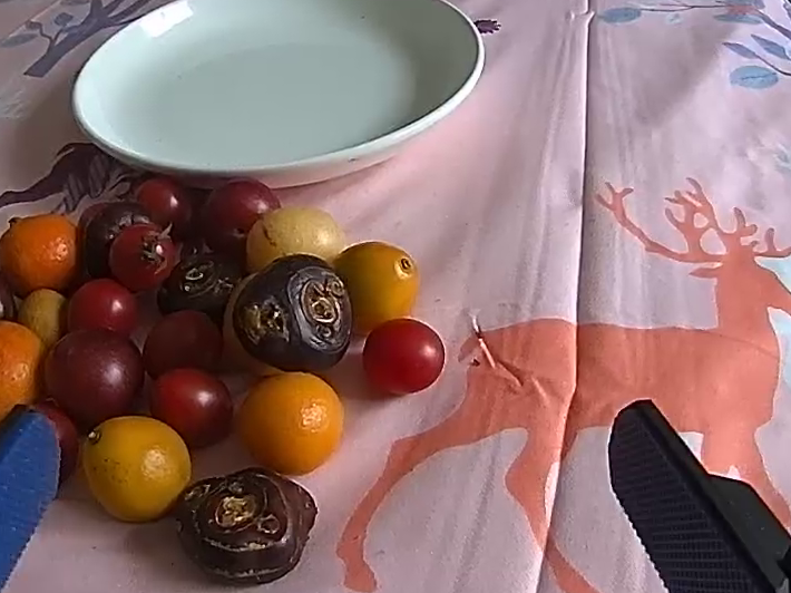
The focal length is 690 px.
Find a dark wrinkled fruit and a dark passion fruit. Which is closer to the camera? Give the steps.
Dark wrinkled fruit: at (241, 526), depth ≈ 19.5 cm
Dark passion fruit: at (290, 314), depth ≈ 23.4 cm
Depths: 19.5 < 23.4
Closer: dark wrinkled fruit
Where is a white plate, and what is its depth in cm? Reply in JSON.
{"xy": [290, 78], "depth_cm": 45.2}
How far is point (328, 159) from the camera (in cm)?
32.5
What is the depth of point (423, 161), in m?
0.377
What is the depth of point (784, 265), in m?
0.279
